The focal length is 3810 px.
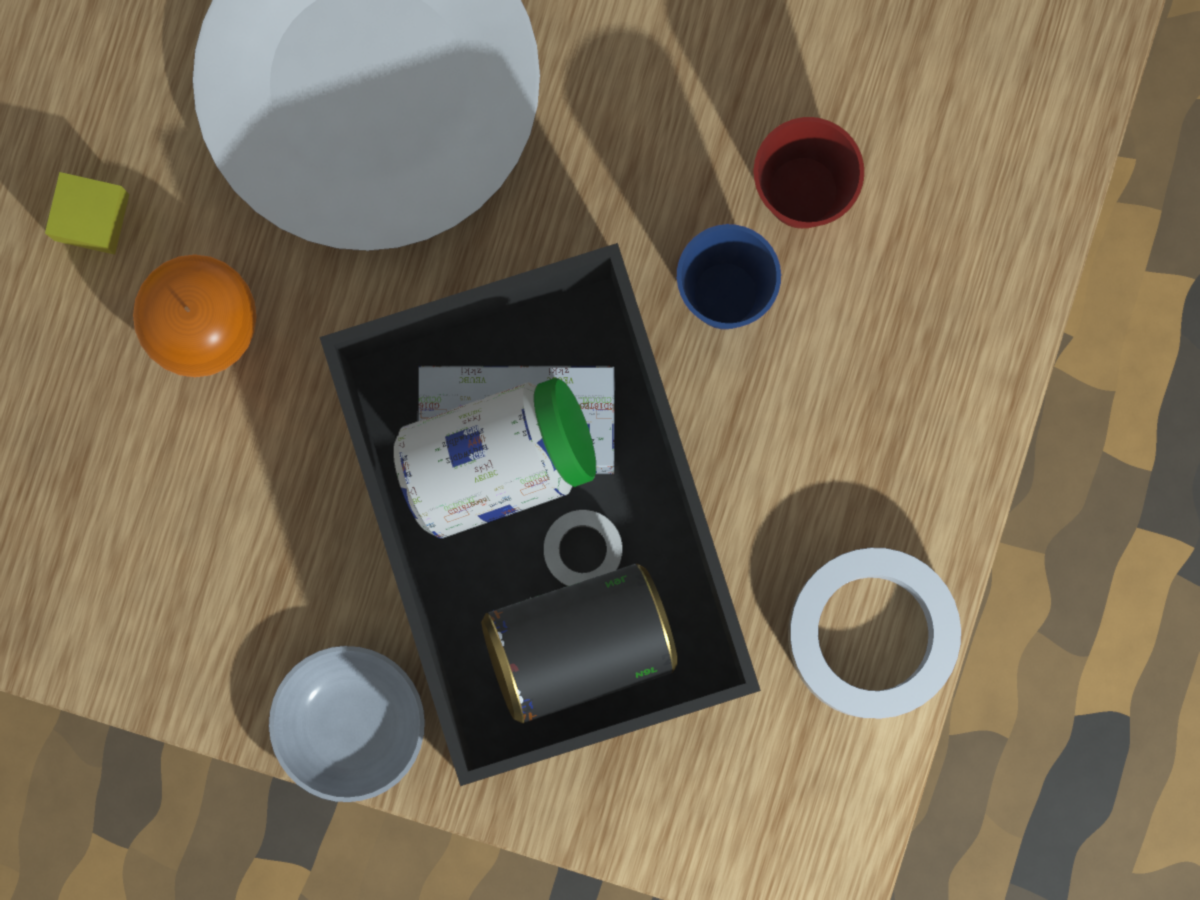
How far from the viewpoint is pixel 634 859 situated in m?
2.530

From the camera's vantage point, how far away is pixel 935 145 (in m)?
2.559

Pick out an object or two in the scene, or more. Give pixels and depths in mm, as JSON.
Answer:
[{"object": "cup", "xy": [808, 172], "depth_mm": 2555}, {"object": "cube", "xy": [87, 213], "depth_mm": 2520}]

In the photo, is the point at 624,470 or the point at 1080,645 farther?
the point at 1080,645

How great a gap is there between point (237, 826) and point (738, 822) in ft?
2.442

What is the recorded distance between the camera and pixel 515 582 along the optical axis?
8.333ft

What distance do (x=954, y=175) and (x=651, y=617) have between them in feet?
1.256

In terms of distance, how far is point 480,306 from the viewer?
8.135ft

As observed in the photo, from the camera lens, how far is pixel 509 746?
253.3 cm

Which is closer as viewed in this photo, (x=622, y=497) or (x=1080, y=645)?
(x=622, y=497)

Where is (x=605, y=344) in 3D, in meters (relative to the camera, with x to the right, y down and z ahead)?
(0.004, -0.071, 2.550)

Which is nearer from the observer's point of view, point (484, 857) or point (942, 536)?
point (942, 536)

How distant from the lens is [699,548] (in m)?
2.507

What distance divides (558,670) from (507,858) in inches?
30.45

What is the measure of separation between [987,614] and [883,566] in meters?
0.688

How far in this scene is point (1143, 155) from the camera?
318.9cm

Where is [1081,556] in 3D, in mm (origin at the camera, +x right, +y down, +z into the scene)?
(400, 88, 3167)

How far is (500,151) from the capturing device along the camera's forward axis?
8.344ft
